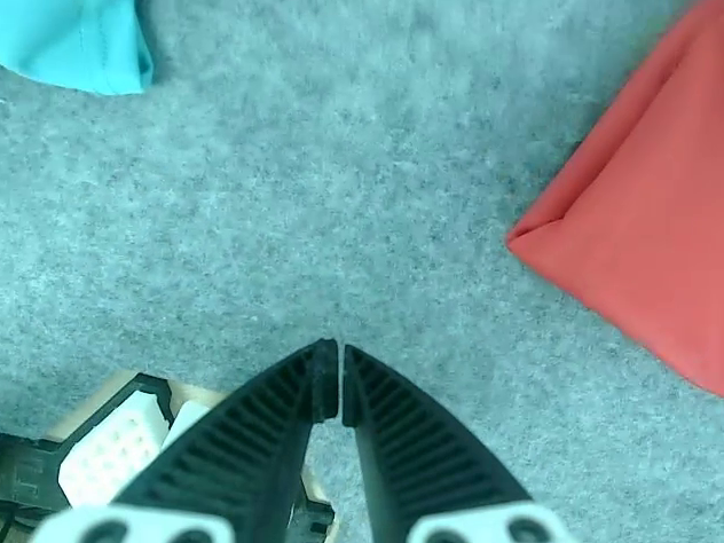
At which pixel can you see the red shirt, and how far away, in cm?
(650, 225), 20.5 cm

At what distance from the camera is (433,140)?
0.207m

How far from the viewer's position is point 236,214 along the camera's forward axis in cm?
21.6

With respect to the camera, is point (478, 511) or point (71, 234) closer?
point (478, 511)

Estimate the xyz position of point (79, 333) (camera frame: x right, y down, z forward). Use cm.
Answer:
(-12.6, 2.8, 23.5)

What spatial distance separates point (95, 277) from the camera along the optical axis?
0.739 ft

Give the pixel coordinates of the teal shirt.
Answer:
[76,37]

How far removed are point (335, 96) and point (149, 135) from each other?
2.91 inches

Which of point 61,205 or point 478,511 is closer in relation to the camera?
point 478,511

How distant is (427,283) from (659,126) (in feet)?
0.352

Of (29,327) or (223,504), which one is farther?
(29,327)

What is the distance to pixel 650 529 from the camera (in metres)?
0.285

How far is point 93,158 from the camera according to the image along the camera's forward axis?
207mm

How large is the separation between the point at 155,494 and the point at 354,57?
0.165 metres

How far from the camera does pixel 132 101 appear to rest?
0.200 meters

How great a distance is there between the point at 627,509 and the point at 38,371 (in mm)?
307

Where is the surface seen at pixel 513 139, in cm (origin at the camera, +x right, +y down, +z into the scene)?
(6.1, -5.3, 20.7)

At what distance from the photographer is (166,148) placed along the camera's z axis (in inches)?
8.12

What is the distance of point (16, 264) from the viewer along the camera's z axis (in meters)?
0.222
